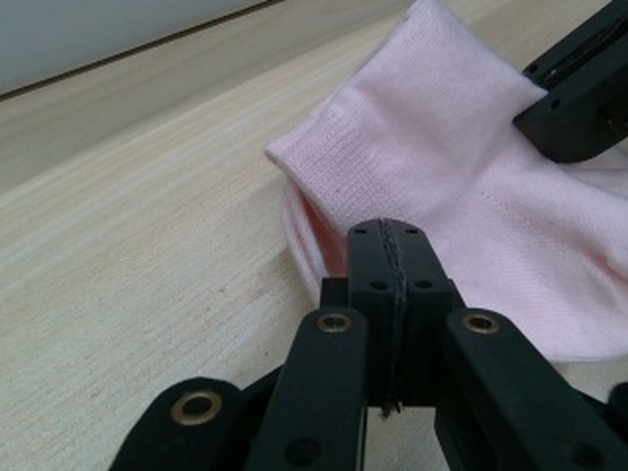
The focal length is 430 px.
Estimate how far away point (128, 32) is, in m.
0.167
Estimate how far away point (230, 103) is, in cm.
16.5
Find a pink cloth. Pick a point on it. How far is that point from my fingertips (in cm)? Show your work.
Where the fingertips would meet: at (381, 264), depth ~ 11.4 cm
Pink cloth: at (560, 246), depth ~ 10.2 cm
Forward = object depth - fingertip depth = 10.2 - 11.4 = -1.2 cm
Right of the fingertips ~ 4.2 cm
Down from the fingertips ~ -0.5 cm
Straight-line distance = sqrt(forward**2 + right**2 + down**2) = sqrt((-1.2)**2 + 4.2**2 + (-0.5)**2) = 4.4 cm
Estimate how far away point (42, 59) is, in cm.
15.2
